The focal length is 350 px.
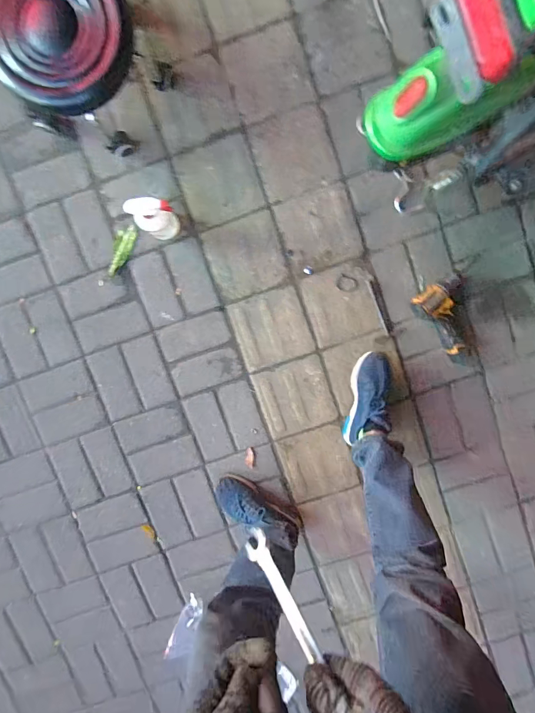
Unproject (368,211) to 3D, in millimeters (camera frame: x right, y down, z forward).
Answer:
(256, -371, 889)

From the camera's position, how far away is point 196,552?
1.032 metres

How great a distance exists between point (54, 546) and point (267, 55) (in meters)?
1.425

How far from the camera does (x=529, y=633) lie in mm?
1121

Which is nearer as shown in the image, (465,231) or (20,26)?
(20,26)

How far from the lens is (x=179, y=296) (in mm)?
921

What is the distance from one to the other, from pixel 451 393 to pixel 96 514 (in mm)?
1036

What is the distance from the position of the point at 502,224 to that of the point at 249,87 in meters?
0.729

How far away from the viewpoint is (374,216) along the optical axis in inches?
35.10

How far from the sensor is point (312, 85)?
2.753ft

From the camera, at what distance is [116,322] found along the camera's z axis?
0.932 meters

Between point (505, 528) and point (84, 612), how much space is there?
1244 mm

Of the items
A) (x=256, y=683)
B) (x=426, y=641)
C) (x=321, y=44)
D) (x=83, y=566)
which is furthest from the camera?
(x=83, y=566)

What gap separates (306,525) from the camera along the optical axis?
103.2 cm

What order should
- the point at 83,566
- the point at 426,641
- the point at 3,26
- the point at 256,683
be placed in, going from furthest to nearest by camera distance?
the point at 83,566
the point at 3,26
the point at 426,641
the point at 256,683

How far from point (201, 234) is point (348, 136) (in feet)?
1.437

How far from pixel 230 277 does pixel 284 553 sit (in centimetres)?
68.4

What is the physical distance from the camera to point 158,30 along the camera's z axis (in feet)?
2.682

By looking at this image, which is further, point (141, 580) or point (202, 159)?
point (141, 580)

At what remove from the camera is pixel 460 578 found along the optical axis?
1078mm

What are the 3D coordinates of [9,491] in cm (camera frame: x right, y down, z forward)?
(-71.9, 37.2, 98.2)

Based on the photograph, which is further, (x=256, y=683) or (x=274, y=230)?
(x=274, y=230)

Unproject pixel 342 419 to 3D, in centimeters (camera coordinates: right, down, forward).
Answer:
(20.3, 16.8, 97.9)
